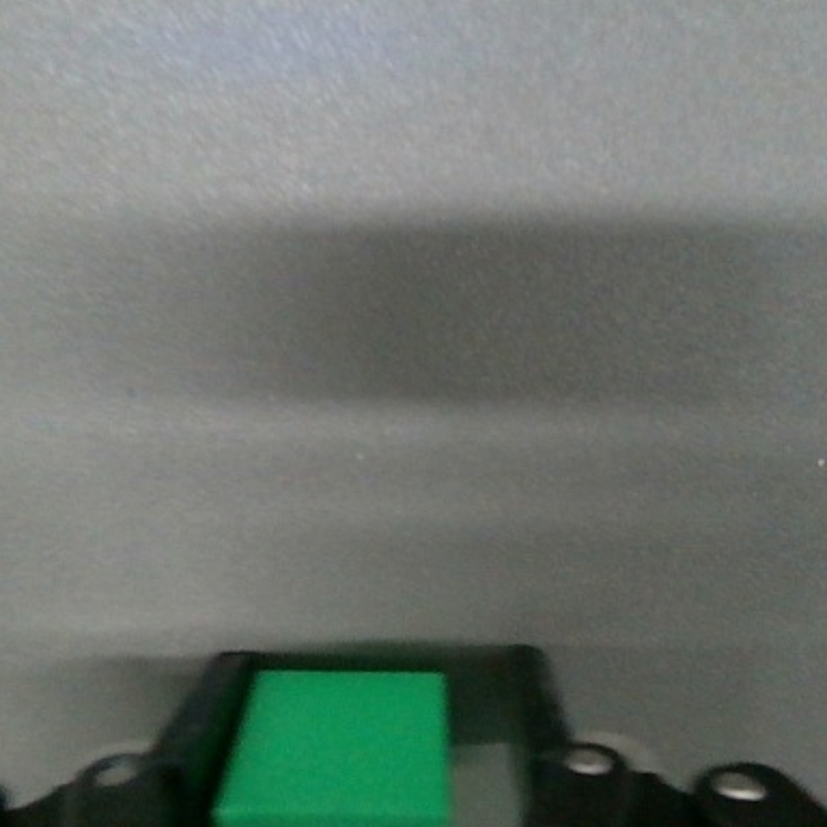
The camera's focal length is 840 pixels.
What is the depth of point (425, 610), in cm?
14.1
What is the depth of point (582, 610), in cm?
14.1
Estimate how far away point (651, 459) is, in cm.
13.3
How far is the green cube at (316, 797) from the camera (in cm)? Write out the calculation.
True size ≈ 3.2 cm
Edge pixels: (220, 797), (449, 797)
Size in the image = 449 - 220 = 229 px
Depth = focal length * true size / size in the image = 840 * 3.2 / 229 = 11.7 cm
